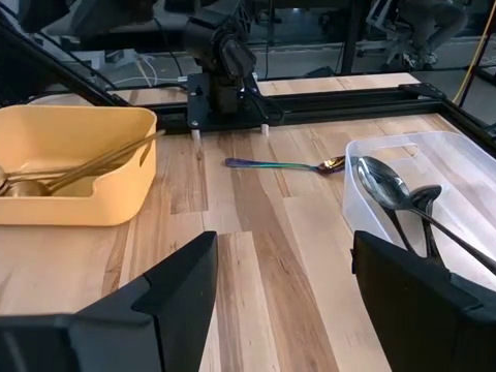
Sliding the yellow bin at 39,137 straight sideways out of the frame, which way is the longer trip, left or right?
Right
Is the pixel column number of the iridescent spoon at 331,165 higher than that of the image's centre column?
Yes
